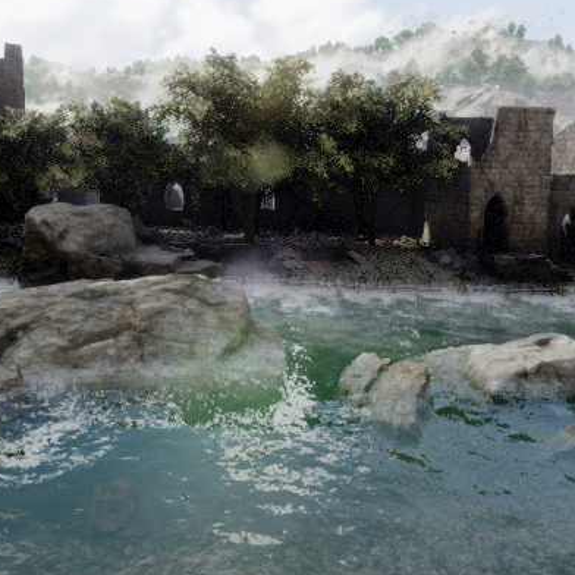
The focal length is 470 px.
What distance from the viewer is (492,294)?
2773 centimetres

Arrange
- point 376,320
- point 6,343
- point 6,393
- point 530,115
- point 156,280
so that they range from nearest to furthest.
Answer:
1. point 6,393
2. point 6,343
3. point 156,280
4. point 376,320
5. point 530,115

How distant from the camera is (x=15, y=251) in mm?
23399

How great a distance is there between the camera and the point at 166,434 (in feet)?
40.7

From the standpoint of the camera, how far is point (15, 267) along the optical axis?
21.5 meters

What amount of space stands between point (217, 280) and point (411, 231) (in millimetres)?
34914

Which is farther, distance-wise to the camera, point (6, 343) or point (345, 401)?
point (345, 401)

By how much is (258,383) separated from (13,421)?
598 cm

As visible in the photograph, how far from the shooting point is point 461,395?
14851 mm

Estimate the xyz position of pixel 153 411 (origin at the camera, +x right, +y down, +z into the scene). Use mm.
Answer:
(-3471, 3066, 12465)

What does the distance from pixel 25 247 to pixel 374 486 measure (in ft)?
55.2

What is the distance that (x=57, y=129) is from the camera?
2469cm

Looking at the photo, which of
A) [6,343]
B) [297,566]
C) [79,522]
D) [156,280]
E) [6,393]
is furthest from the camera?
[156,280]

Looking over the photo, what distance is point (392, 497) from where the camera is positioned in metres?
10.6

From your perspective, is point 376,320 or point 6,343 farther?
point 376,320

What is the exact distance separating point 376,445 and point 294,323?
9587 millimetres

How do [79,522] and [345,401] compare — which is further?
[345,401]

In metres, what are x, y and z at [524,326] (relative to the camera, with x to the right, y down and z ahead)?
(11.25, 1.63, 23.77)

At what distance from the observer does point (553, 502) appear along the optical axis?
1080cm

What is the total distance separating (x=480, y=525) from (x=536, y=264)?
25.3 meters

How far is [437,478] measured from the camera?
1141 centimetres

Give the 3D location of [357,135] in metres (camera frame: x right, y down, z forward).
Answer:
(4.48, -9.94, 29.57)

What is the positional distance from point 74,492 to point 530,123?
33435 mm
